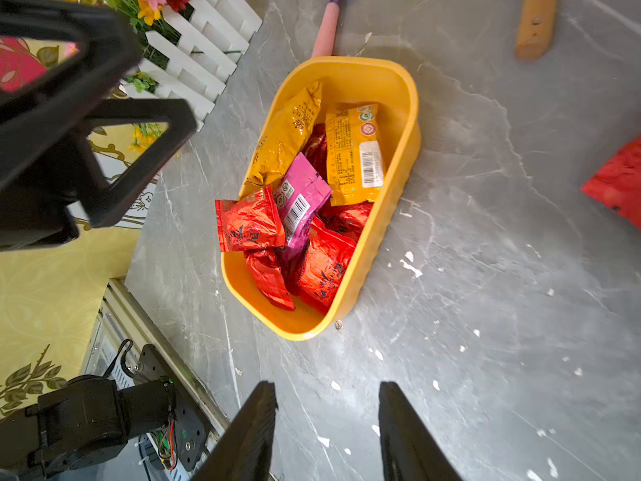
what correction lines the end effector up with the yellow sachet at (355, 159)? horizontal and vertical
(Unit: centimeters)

right by 2.9 centimetres, up by 4.1 centimetres

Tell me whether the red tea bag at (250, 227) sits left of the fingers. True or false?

true

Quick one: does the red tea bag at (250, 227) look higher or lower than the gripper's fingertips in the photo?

higher

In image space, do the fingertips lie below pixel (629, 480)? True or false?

false

